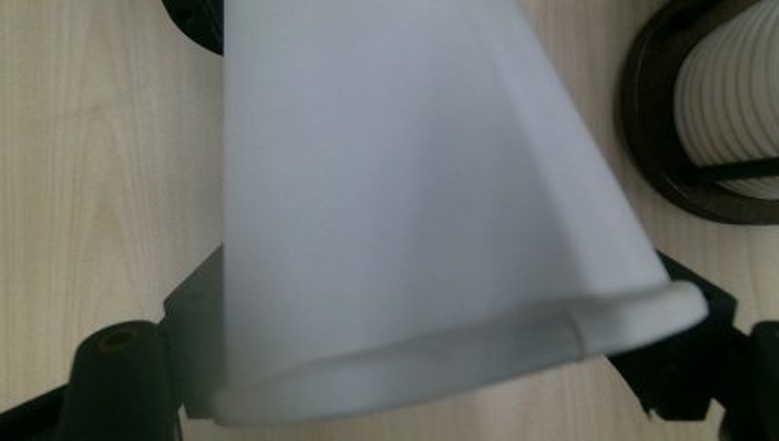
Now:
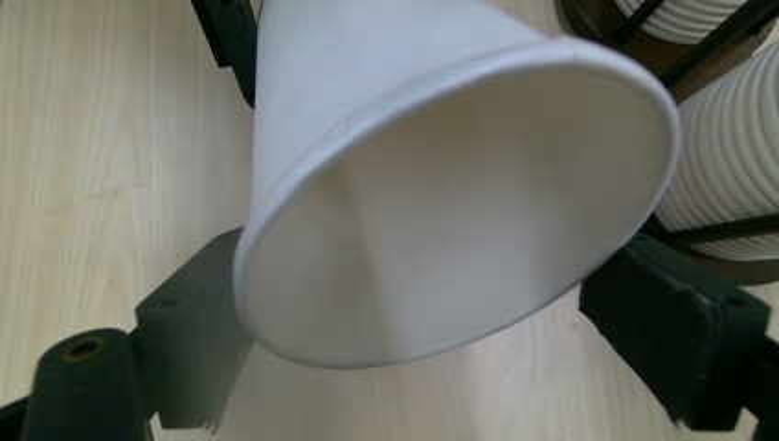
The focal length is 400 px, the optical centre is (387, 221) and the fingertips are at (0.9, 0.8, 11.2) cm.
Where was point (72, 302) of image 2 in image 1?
[62, 228]
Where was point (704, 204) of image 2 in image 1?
[727, 142]
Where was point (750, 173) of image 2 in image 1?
out of view
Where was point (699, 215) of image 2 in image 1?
[722, 152]
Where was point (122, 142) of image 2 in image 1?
[96, 53]
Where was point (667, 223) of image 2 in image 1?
[696, 156]
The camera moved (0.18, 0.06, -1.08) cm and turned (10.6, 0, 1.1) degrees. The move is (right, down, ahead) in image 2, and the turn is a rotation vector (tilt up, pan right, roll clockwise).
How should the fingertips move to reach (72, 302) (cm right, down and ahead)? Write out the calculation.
Match in image 1: (62, 228)
Lens distortion: small
With the camera's turn undone = (62, 228) rotated by (-10.6, 0, -1.1) degrees = (56, 310)
Shift in x = 56 - 72 = -16 px
Pixels from centre = 56 - 387 = -331 px
Depth = (focal length × move right - pixels from centre × move ahead) / shift = (400 × 0.18 - (-331) × (-1.08)) / (-16) = (72 - 357.48) / (-16) = -285.48 / (-16) = 17.8 cm
Right of the camera ≈ -14.2 cm
Down from the camera ≈ 3.7 cm
From the fingertips = (right, down, depth) - fingertips = (-14.2, 3.7, 17.8) - (0.9, 0.8, 11.2) = (-15.1, 2.9, 6.6) cm
If I closed now, would that point be between the fingertips? no
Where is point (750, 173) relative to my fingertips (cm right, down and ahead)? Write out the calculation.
Match in image 1: out of view, so can't triangulate
Estimated depth ≈ 12.8 cm
Right of the camera = (x - centre x) × depth / focal length = (750 - 387) × 12.8 / 400 = 11.6 cm
Down from the camera = (y - centre y) × depth / focal length = (173 - 221) × 12.8 / 400 = -1.5 cm
From the fingertips = (right, down, depth) - fingertips = (11.6, -1.5, 12.8) - (0.9, 0.8, 11.2) = (10.7, -2.3, 1.6) cm
If I closed now, would that point be between the fingertips? no
